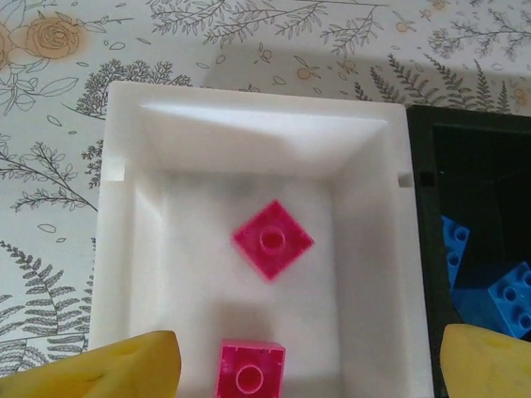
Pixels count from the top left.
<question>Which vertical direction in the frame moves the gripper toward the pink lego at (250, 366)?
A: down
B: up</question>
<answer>A</answer>
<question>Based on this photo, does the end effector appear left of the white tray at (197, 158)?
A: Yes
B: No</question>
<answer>B</answer>
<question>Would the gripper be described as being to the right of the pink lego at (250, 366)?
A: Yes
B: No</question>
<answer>A</answer>
